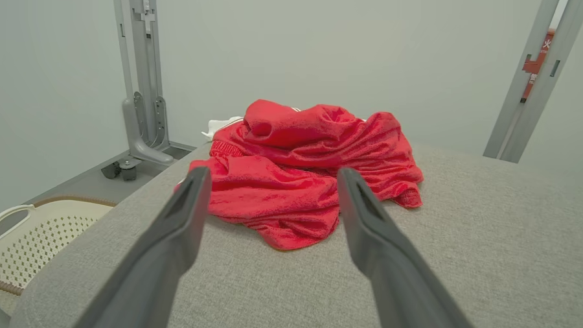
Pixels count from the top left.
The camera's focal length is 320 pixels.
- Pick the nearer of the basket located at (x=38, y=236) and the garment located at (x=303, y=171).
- the garment
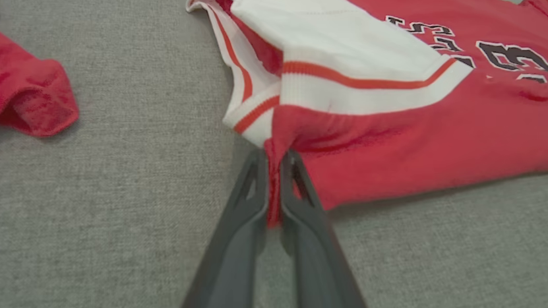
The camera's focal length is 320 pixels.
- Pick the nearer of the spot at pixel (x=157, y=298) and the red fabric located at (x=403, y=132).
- the spot at pixel (x=157, y=298)
